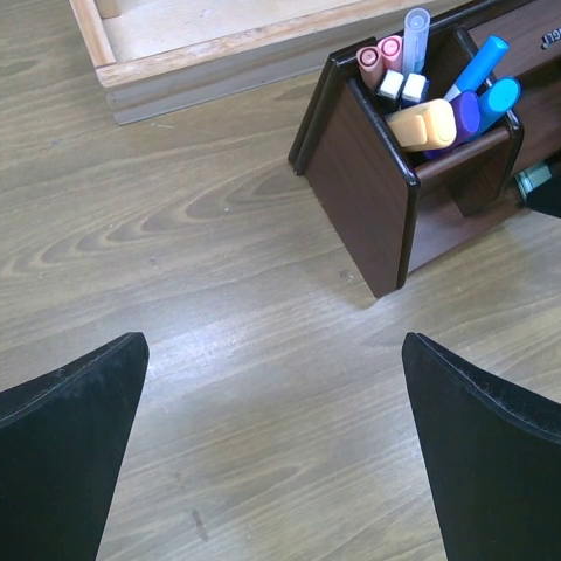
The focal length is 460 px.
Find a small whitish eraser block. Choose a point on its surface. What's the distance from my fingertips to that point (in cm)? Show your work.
Where the fingertips would meet: pixel (273, 343), depth ≈ 14.9 cm
Small whitish eraser block: pixel (415, 87), depth ≈ 23.8 cm
Ahead = object depth − fingertip depth = 23.8 − 14.9 = 8.9 cm
Right of the fingertips ≈ 7.0 cm
Down from the fingertips ≈ -12.3 cm
Straight-line distance = √(ahead² + right² + down²) = √(8.9² + 7.0² + (-12.3)²) = 16.7 cm
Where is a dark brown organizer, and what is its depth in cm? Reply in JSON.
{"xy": [400, 209], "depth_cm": 26.5}
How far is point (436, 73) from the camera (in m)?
0.288
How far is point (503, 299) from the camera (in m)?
0.384
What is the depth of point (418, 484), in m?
0.345
